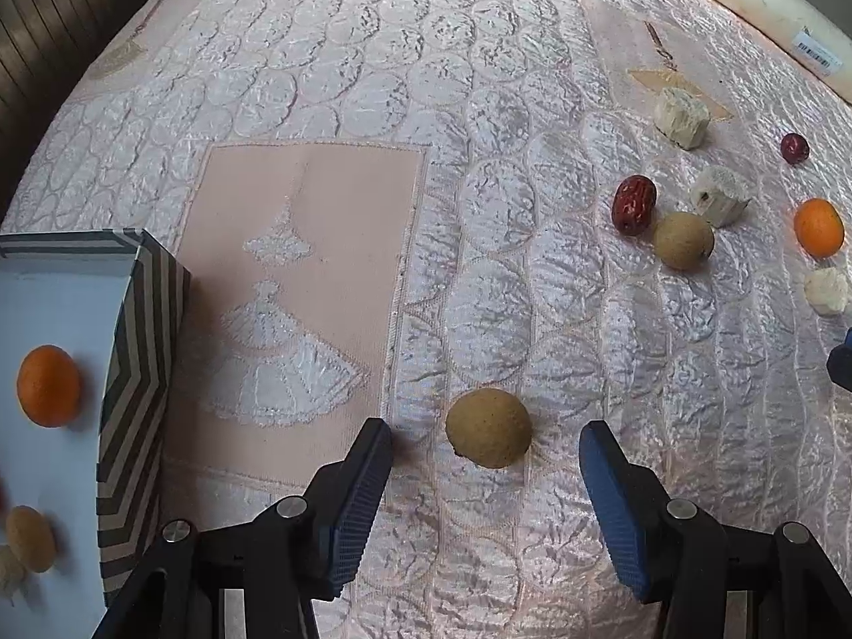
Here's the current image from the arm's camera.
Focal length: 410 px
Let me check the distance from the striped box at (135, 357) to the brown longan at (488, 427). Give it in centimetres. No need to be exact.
11 centimetres.
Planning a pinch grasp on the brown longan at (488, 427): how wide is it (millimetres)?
26 millimetres.
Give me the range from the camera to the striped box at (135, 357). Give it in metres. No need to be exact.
0.09 metres.
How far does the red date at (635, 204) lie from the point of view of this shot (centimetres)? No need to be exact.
15 centimetres.
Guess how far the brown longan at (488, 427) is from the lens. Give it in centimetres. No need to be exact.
11 centimetres.
